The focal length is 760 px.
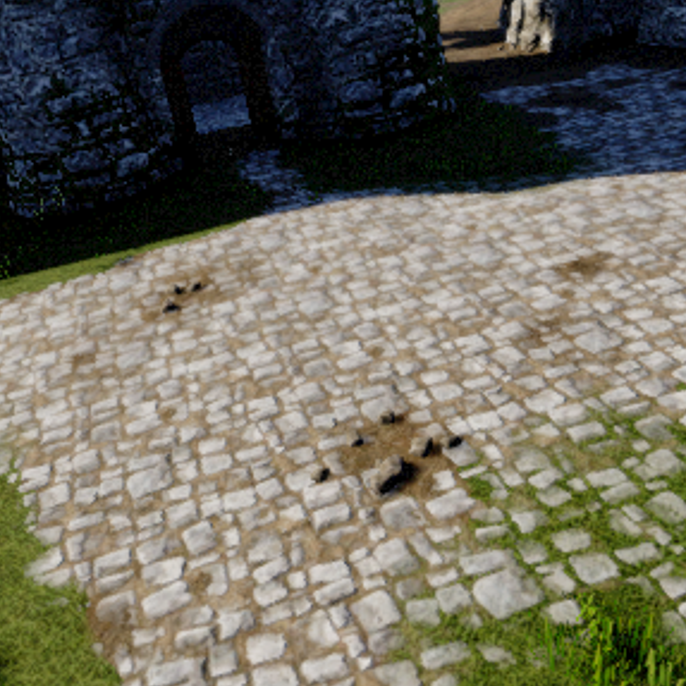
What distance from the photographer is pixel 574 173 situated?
48.6ft

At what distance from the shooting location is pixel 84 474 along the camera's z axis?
29.2 ft

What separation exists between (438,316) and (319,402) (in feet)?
7.62

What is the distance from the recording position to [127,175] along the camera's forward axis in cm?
1812

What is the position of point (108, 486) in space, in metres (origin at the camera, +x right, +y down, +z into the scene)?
(-2.63, 1.53, 8.68)

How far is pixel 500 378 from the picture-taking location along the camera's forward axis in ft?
30.8

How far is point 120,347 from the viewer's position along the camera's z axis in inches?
444

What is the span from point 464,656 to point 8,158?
16.0 m

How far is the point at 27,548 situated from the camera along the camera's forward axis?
26.4 ft

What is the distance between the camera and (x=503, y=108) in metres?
19.9

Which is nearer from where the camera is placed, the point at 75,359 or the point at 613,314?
the point at 613,314

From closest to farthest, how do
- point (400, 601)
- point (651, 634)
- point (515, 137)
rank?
point (651, 634) → point (400, 601) → point (515, 137)

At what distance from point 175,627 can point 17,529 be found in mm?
2421

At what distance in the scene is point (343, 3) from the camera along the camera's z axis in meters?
18.1

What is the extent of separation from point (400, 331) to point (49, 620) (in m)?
5.49

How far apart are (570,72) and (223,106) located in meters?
11.4

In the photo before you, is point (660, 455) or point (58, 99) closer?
point (660, 455)

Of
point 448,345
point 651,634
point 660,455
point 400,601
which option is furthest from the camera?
point 448,345

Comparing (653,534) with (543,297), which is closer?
(653,534)

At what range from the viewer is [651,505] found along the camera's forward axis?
750 cm

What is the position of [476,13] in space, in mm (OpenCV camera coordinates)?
(6476, -16093, 35734)

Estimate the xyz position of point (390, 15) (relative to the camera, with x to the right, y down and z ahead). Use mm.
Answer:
(1212, -8346, 18500)

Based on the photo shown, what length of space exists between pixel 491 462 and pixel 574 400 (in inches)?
53.2
